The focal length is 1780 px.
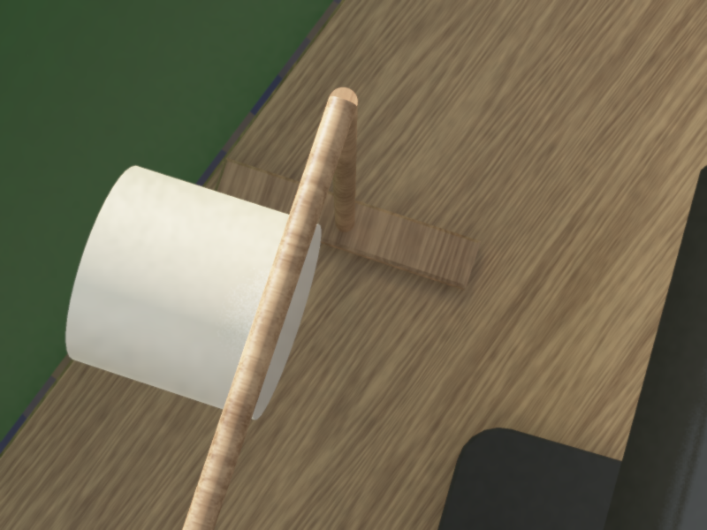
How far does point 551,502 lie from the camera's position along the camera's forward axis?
3.415ft

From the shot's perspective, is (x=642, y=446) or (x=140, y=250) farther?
(x=642, y=446)

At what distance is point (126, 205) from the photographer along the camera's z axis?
749 mm

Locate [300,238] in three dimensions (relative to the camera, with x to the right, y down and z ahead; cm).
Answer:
(-2.1, -1.1, 70.2)

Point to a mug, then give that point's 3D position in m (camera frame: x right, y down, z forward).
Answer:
(179, 287), at (-0.072, 0.009, 0.736)

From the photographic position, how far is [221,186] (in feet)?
3.478

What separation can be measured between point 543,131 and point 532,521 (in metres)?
0.234

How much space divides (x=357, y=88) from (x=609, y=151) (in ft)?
0.515

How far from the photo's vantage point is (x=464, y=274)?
3.459ft

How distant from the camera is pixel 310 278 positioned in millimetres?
807

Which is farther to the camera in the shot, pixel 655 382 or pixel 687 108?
pixel 687 108

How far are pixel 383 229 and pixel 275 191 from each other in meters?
0.068

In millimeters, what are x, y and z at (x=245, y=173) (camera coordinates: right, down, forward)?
(-64, -54, 1061)

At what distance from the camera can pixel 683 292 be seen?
36.23 inches

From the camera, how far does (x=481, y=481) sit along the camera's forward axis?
1042 mm

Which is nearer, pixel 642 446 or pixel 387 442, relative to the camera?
pixel 642 446

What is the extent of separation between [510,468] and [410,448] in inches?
2.38

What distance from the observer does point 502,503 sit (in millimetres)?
1041
